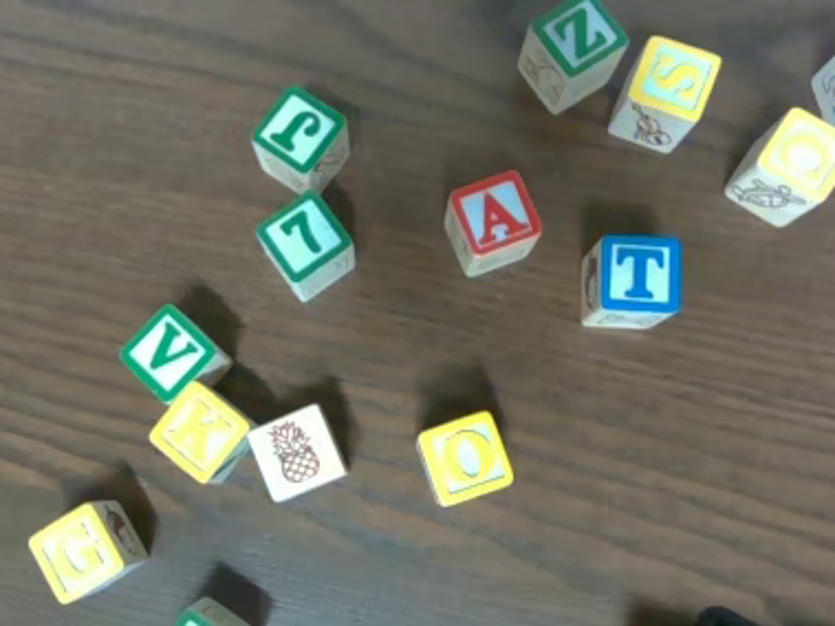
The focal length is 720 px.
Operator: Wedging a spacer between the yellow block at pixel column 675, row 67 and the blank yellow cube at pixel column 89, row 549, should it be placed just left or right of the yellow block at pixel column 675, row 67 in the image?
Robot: left
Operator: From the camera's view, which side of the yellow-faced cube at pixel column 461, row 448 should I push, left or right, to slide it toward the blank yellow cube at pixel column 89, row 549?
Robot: right
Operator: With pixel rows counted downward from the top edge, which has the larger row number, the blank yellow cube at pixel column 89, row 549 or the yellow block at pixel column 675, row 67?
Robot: the blank yellow cube
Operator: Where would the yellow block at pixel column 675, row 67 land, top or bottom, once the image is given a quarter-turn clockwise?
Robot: bottom
